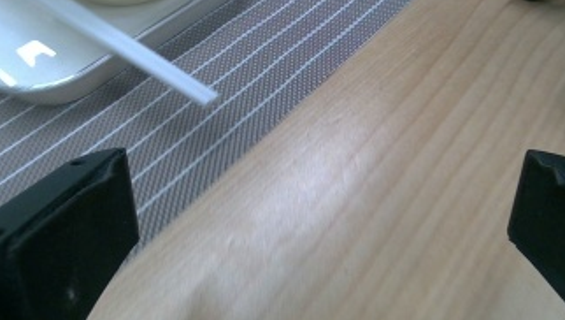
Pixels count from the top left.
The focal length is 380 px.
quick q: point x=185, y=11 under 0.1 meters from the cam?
No
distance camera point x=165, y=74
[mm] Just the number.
158
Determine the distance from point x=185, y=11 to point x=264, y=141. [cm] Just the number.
7.6
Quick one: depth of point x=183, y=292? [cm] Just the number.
13.6
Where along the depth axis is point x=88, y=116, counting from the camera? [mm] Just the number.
173
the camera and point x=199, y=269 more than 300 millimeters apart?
No
